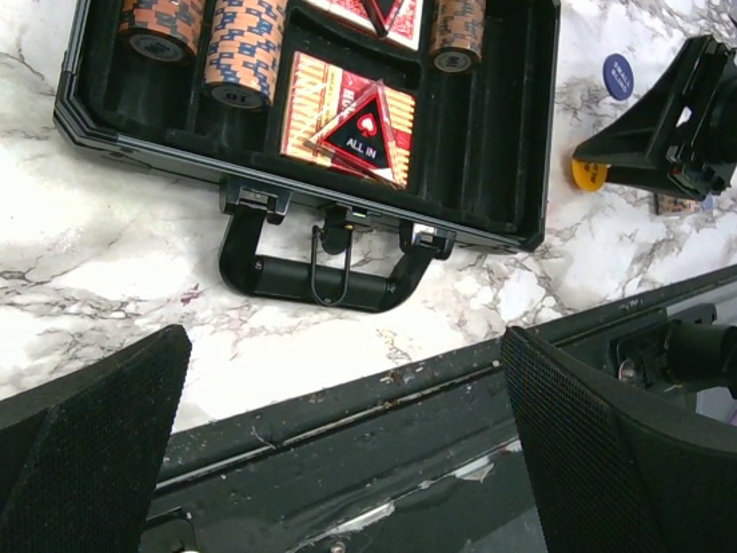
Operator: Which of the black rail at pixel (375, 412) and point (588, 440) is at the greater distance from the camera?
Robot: black rail at pixel (375, 412)
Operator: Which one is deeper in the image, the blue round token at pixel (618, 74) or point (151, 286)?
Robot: blue round token at pixel (618, 74)
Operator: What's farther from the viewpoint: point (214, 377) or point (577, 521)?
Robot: point (214, 377)
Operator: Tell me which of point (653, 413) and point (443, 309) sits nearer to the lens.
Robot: point (653, 413)
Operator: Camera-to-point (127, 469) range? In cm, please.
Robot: 11.3
